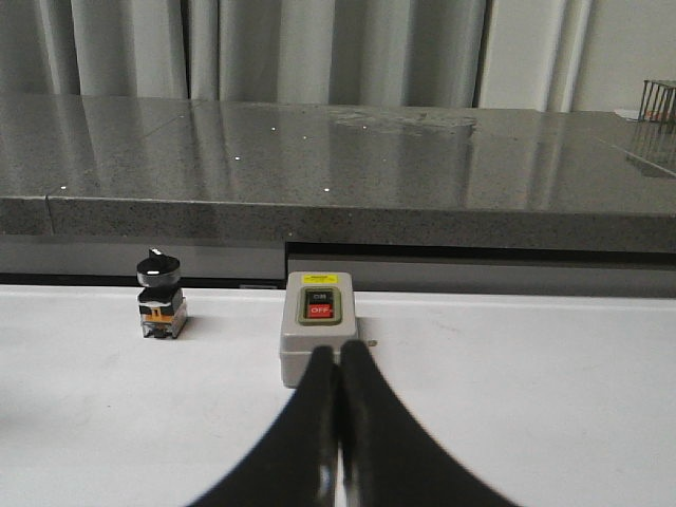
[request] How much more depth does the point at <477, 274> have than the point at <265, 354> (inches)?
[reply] 4.1 inches.
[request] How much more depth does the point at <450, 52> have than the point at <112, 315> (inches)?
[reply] 23.7 inches.
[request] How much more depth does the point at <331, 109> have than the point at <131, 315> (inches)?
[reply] 21.5 inches.
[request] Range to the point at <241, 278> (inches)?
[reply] 21.5 inches.
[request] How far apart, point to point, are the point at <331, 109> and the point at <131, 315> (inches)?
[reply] 26.2 inches.
